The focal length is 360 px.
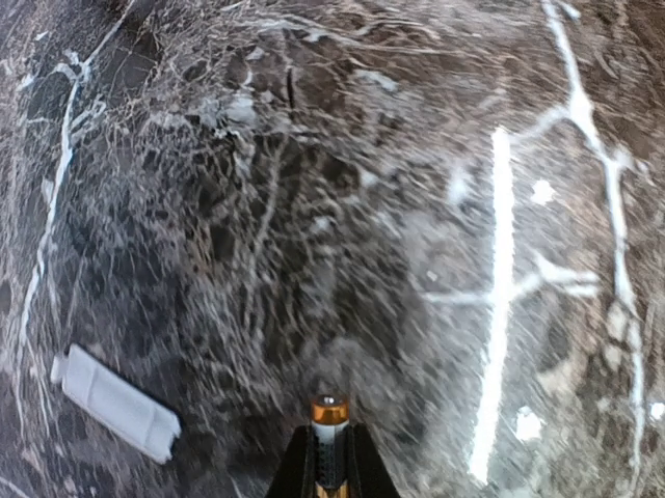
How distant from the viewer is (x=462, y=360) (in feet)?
0.356

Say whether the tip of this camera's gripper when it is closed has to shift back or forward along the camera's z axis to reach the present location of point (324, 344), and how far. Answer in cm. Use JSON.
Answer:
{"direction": "forward", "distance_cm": 2.0}

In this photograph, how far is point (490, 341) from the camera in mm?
108

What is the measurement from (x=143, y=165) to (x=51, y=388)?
10.9cm

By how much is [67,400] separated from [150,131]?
0.396 feet

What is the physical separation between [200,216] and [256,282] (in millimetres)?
30

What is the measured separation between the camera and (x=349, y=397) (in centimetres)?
11.1

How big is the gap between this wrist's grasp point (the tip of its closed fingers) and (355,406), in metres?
0.020

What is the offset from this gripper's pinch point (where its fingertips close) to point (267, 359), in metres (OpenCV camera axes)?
(-0.021, -0.018, 0.021)

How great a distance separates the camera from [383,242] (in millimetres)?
113

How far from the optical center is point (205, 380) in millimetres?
114

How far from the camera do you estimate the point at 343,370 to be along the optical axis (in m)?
0.111

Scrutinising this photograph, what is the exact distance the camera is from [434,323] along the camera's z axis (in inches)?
4.33

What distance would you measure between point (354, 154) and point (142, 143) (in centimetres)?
8.1

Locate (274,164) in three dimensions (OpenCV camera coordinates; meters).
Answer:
(-0.016, -0.029, 0.117)

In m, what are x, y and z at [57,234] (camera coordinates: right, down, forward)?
(-0.113, -0.007, 0.122)

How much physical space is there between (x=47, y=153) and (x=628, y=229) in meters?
0.251

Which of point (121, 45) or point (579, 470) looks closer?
point (579, 470)

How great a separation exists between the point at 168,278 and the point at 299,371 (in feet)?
0.182

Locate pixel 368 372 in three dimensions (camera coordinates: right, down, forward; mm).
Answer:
(14, 40, 111)

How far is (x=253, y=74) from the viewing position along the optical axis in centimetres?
11.9

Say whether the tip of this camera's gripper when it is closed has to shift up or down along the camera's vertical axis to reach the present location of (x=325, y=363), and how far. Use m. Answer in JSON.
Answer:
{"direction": "up", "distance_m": 0.017}

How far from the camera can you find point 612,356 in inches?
4.08

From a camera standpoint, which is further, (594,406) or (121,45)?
(121,45)
